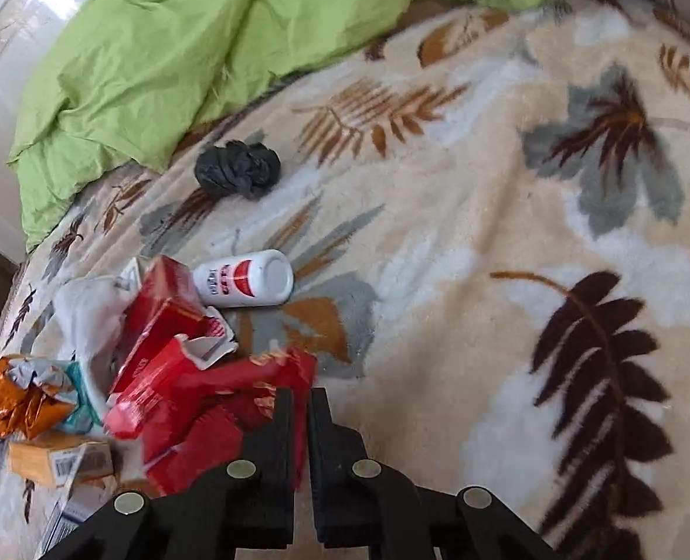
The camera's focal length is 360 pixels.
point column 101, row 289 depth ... 17.7cm
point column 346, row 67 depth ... 37.6cm
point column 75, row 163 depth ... 42.5cm
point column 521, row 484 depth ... 9.7cm
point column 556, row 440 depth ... 10.0cm
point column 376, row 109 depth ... 28.1cm
